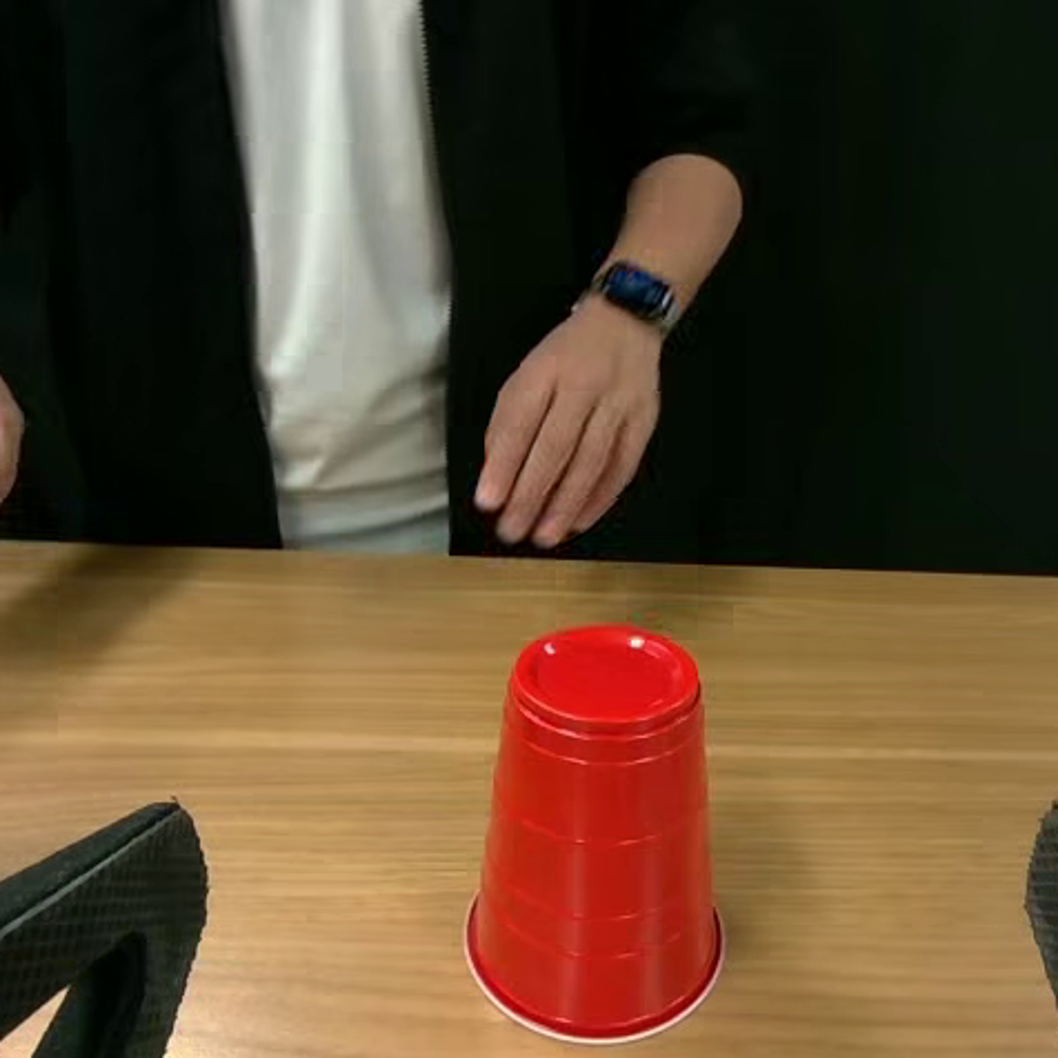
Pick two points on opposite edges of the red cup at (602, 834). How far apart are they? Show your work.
True span: about 7.2 cm
Edges: (490, 834), (707, 834)
Span in the image = 707 - 490 = 217 px
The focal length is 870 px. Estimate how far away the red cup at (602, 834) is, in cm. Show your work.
Distance from the camera = focal length * true span / span in the image = 870 * 7.2 / 217 = 28.9 cm
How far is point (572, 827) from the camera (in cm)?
26.1
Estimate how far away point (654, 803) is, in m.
0.263
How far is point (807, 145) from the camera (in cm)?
79.9
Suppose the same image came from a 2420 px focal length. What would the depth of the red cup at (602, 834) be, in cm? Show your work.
Distance from the camera = focal length * true span / span in the image = 2420 * 7.2 / 217 = 80.3 cm
